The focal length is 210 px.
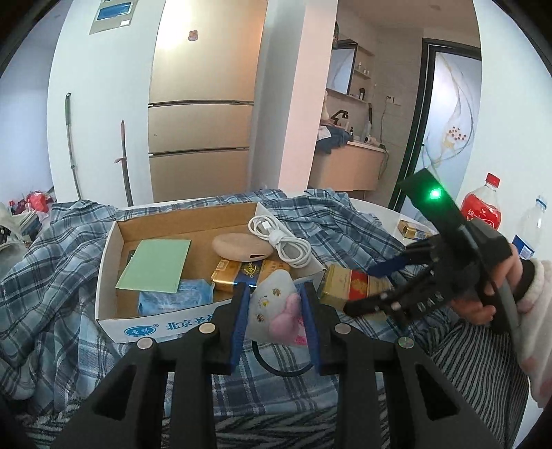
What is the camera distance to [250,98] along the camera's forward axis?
2.993ft

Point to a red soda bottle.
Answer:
(483, 204)

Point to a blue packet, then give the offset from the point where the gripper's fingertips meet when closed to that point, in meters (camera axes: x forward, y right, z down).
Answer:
[179, 297], offset (0.052, -0.092, 0.027)

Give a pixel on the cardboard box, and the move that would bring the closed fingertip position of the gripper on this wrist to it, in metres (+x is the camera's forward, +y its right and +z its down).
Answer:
(107, 263), offset (0.057, -0.196, 0.000)

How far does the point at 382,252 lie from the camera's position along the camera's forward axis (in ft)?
1.03

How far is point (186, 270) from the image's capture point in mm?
250

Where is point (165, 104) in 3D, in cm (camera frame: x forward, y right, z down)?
(74.5, -50.6, -59.2)

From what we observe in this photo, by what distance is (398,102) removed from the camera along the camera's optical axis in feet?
4.96

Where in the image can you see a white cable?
(283, 238)

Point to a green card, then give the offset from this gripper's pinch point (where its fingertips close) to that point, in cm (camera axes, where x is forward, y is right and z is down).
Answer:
(155,264), offset (7.3, -13.1, 0.0)

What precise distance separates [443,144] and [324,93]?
1166mm

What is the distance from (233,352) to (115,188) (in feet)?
5.50

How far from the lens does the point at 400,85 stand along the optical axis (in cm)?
141.8

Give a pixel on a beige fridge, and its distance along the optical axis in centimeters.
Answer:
[204, 104], 82.7 centimeters

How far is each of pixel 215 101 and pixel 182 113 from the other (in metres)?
0.17

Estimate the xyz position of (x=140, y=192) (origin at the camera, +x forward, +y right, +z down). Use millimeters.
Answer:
(1334, -1016, -306)

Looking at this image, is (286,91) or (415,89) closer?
(286,91)

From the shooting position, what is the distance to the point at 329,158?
140.3 cm

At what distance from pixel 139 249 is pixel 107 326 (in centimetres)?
11.6

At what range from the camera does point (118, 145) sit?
1.07m

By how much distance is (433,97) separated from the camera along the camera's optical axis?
47.93 inches

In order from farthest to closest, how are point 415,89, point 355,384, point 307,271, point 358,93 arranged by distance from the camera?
point 358,93 → point 415,89 → point 307,271 → point 355,384

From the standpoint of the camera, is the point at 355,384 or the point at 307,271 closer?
the point at 355,384
